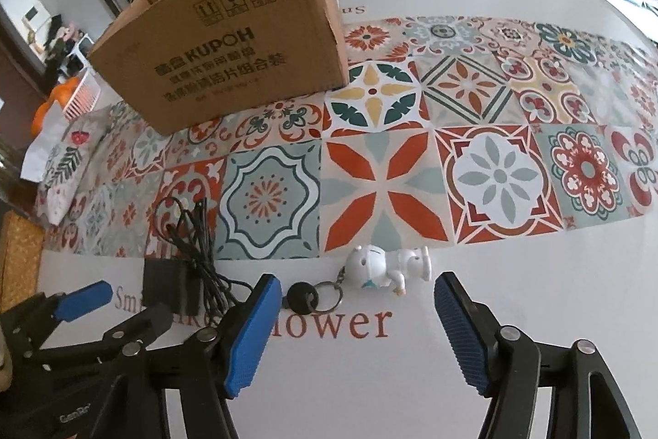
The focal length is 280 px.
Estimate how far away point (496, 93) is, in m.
0.224
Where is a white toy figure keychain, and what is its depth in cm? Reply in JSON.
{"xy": [368, 268], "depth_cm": 15.5}
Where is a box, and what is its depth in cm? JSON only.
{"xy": [241, 29], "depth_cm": 17.3}
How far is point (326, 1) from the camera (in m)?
0.171
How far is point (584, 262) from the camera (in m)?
0.153
